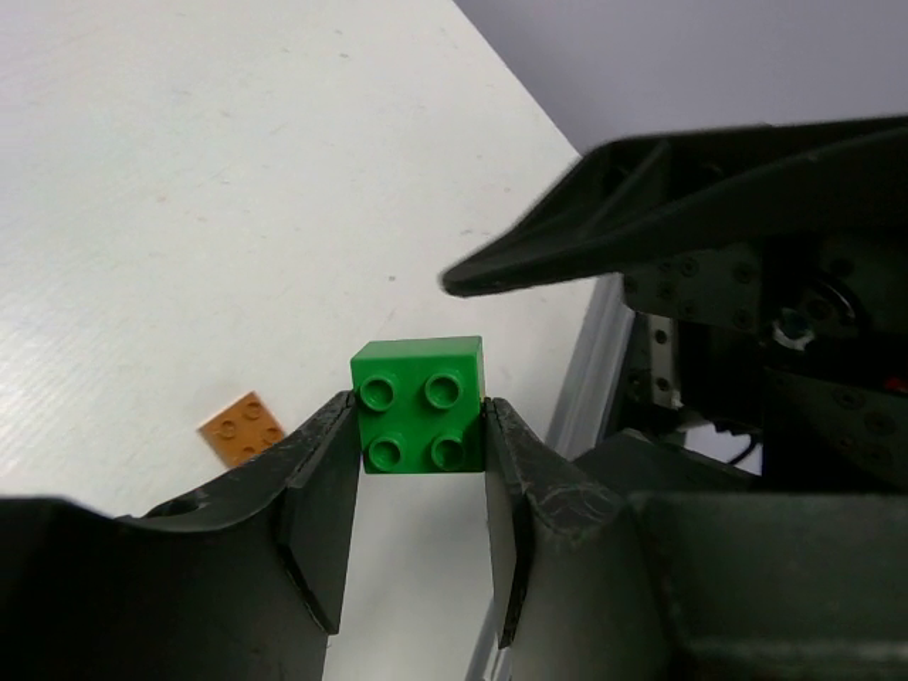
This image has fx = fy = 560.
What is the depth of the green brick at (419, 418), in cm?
14.6
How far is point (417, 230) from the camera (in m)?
0.41
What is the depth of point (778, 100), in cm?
55.5
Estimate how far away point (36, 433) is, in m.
0.23
